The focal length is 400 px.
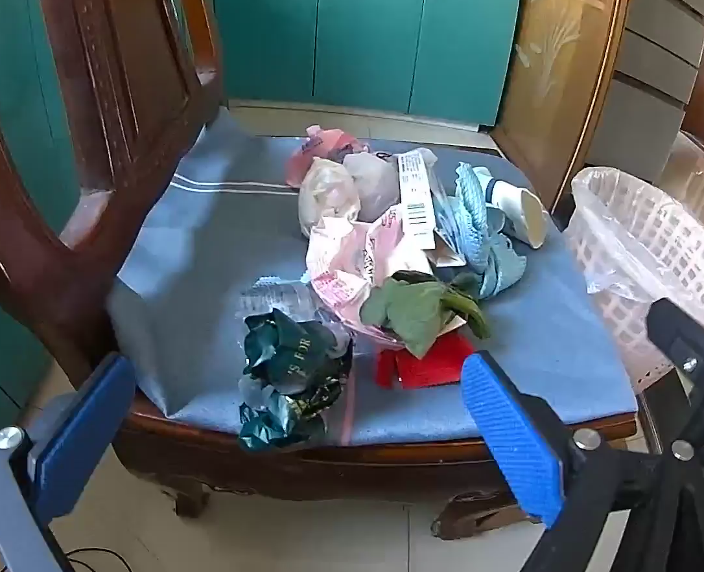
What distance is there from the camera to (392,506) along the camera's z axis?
22.71 inches

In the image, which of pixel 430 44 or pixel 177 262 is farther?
pixel 430 44

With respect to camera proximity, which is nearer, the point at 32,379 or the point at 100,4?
the point at 100,4

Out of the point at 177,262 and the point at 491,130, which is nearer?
the point at 177,262

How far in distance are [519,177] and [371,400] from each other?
0.38 meters

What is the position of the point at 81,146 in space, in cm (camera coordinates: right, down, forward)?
(-16.9, -8.6, 19.7)

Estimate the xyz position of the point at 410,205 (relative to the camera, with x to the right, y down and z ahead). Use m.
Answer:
(0.043, -0.058, 0.287)

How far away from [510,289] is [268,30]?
1.49 metres

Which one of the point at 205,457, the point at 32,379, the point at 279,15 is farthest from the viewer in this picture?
the point at 279,15

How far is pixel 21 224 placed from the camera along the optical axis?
0.13 meters

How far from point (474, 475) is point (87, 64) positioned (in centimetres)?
38.1

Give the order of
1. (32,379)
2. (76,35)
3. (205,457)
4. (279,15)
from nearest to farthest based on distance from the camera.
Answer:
(76,35), (205,457), (32,379), (279,15)

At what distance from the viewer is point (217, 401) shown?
220 mm

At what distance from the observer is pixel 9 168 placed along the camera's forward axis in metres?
0.12

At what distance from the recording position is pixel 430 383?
252mm

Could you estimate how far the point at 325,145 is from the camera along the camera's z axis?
14.77 inches

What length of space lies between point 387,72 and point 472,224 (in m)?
1.46

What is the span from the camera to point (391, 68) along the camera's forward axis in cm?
146.9

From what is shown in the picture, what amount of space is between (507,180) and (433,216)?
0.824 ft

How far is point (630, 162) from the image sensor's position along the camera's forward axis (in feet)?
5.18

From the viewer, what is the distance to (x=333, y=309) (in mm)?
234

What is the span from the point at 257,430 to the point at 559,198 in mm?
1322

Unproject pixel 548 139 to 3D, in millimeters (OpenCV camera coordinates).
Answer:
(729, -502, 1251)
